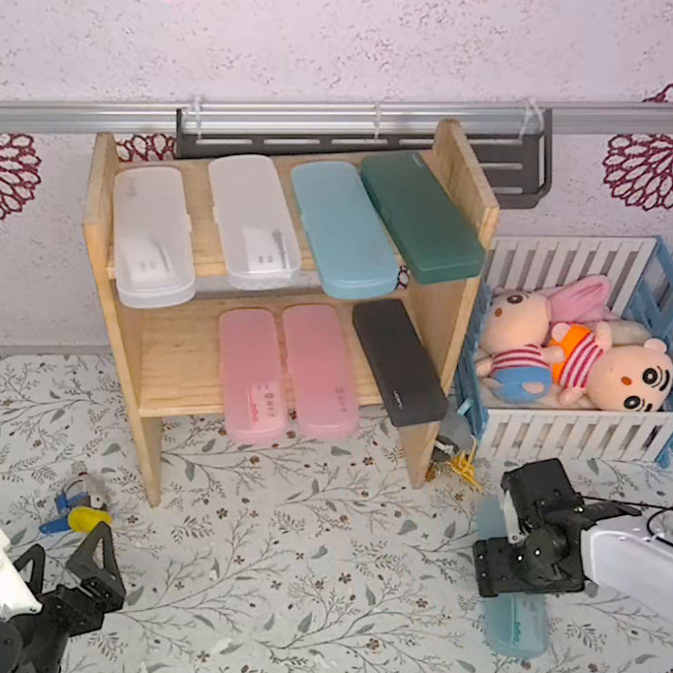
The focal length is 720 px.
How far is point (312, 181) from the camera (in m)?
0.791
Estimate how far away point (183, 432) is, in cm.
113.3
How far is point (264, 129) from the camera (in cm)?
94.7
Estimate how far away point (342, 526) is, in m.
1.023
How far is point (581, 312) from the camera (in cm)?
114.6
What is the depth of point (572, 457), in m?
1.086
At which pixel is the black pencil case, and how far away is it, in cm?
(406, 380), 89.0 cm
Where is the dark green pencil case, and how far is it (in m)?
(436, 244), 0.720 m
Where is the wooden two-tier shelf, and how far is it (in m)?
(454, 158), 0.785 m
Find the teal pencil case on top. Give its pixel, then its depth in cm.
(353, 251), 70.8 cm
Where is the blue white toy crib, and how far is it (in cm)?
(650, 291), 117.8 cm
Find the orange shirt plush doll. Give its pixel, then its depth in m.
(588, 368), 1.052 m
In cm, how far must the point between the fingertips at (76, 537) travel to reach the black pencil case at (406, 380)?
43.1
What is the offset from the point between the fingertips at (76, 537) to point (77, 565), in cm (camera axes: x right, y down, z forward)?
2.8, 0.8, -9.7
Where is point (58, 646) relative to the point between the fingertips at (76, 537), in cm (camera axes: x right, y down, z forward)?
1.0, 8.3, -9.7
